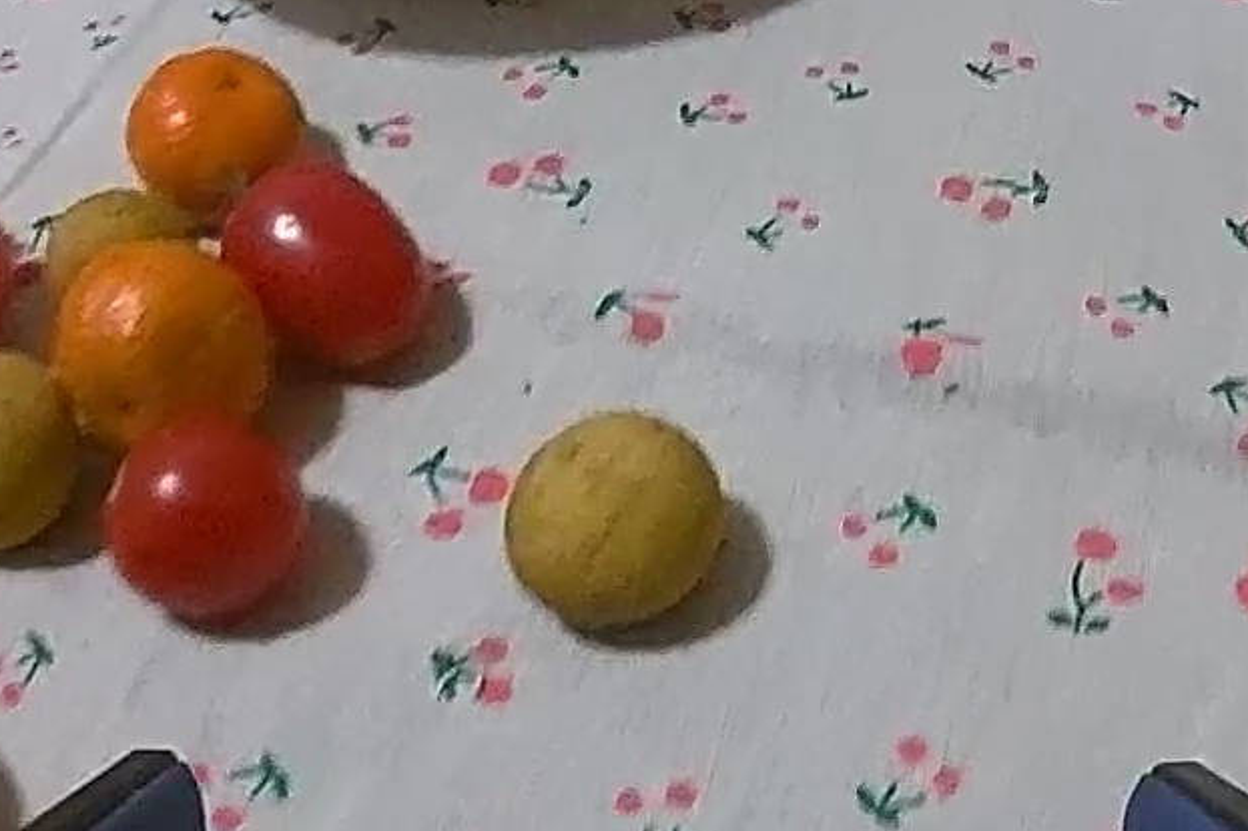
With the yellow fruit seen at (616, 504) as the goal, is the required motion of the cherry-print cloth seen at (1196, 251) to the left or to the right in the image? left
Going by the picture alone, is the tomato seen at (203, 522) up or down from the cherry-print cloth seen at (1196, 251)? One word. down
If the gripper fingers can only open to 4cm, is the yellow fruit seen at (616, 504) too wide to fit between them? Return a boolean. false
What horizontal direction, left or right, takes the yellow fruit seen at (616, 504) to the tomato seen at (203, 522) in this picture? left
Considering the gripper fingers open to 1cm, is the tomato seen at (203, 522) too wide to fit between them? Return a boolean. true
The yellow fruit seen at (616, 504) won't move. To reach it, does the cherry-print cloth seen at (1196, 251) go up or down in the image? down
